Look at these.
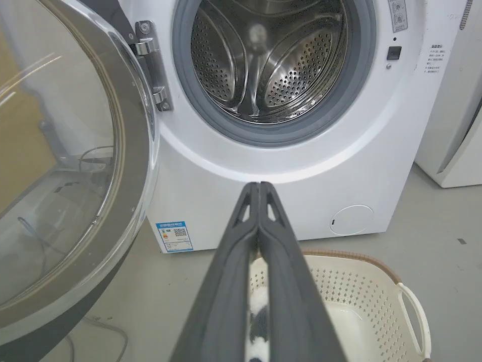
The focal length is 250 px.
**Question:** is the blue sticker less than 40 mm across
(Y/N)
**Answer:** N

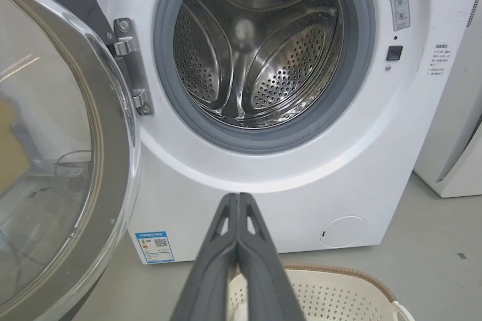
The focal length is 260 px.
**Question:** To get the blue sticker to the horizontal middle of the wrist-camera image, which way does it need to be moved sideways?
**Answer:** right

